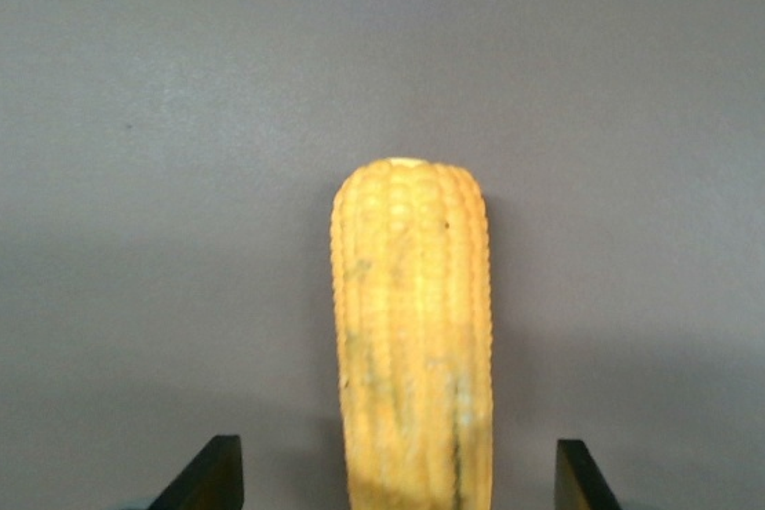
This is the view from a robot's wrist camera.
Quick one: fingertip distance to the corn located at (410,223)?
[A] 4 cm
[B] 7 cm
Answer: B
